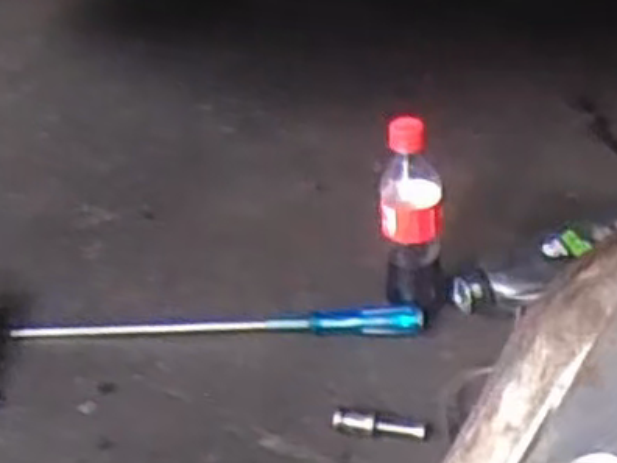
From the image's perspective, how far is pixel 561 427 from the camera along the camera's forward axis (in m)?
0.138

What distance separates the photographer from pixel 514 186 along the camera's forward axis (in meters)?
1.196

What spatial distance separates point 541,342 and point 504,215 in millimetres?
1029

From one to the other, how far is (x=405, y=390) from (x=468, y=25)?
0.716 m

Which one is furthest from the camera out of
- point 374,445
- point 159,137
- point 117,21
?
point 117,21

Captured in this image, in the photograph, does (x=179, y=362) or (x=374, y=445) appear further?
(x=179, y=362)

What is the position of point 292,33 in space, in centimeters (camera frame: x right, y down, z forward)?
(-2.2, -27.7, 156.0)

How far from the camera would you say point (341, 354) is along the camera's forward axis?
0.996 meters

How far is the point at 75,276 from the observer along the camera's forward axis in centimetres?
112.8

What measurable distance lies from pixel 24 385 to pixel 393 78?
75.0 cm

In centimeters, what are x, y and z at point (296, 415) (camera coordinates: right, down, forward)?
(-1.0, 15.6, 93.5)

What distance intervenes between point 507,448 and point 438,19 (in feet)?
4.560

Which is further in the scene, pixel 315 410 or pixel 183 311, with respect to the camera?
pixel 183 311

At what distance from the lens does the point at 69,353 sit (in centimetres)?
104.2

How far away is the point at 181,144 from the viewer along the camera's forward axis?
1351 millimetres

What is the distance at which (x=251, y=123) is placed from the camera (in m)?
1.389

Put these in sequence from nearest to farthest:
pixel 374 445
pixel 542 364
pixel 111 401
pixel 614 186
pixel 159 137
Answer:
pixel 542 364 → pixel 374 445 → pixel 111 401 → pixel 614 186 → pixel 159 137

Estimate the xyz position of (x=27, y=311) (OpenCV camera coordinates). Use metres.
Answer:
(-0.273, 0.078, 1.092)

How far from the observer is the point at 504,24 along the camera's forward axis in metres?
1.504

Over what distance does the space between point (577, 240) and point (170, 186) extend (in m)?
0.493

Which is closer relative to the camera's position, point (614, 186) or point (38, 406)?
point (38, 406)

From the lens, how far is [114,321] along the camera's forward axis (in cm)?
106.1

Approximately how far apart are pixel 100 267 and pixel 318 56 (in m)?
0.560
